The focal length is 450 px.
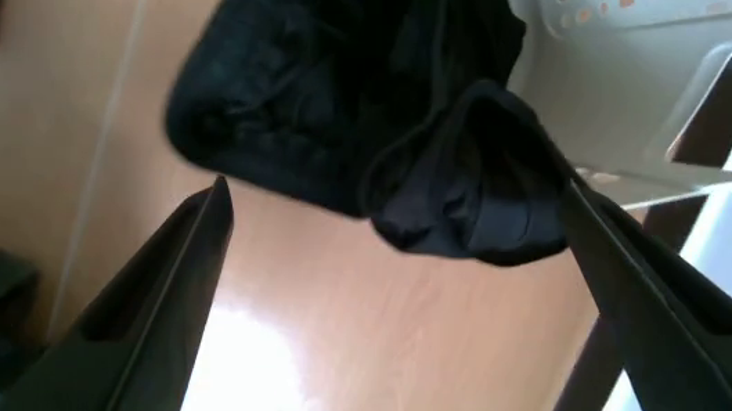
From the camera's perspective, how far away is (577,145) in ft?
1.545

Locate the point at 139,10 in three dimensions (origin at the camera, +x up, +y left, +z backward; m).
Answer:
(0.257, 0.299, -0.595)

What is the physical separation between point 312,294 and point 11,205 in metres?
0.434

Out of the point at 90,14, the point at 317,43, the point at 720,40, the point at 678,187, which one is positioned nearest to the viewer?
the point at 317,43

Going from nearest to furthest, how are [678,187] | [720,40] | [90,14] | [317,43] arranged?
1. [317,43]
2. [678,187]
3. [720,40]
4. [90,14]

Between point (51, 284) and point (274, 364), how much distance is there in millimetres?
342

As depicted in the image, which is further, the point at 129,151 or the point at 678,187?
the point at 129,151

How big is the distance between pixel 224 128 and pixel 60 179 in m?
0.440

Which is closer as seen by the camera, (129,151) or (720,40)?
(720,40)

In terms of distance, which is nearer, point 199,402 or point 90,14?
point 90,14

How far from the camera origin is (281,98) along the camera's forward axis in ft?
1.008

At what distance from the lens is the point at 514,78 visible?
655 millimetres

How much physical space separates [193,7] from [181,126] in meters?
0.367

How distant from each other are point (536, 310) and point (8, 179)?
31.73 inches

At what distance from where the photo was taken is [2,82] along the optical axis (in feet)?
1.928

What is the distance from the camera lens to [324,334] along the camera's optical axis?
698 millimetres

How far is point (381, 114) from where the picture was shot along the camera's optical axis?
0.300 metres

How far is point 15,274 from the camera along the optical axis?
0.606m

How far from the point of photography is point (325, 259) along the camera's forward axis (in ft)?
2.228

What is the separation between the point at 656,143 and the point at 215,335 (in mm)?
611

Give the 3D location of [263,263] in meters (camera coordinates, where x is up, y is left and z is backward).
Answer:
(-0.086, 0.152, -0.668)

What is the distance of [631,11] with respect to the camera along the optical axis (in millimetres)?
488

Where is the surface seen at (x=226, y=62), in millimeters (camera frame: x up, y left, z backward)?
(90, 88, -287)
